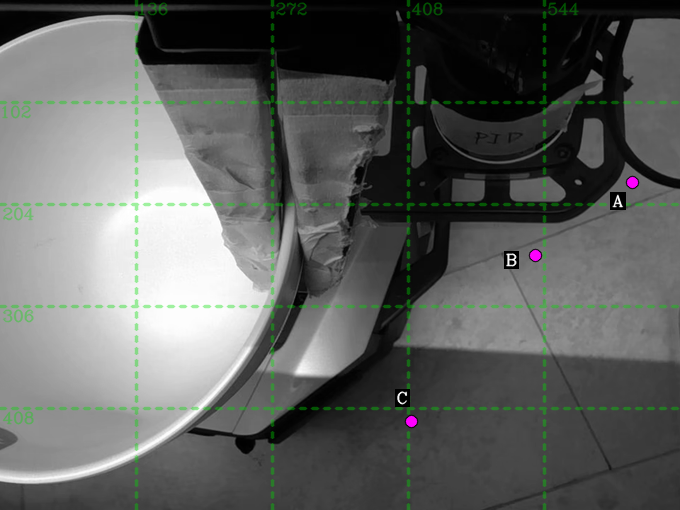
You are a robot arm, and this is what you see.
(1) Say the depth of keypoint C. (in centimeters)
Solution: Around 70.4 centimetres.
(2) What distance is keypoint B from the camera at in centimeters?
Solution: It's about 74.6 centimetres away.
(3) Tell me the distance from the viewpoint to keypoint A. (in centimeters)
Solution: Depth: 75.3 centimetres.
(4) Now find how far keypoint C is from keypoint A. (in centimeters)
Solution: 52.6 centimetres
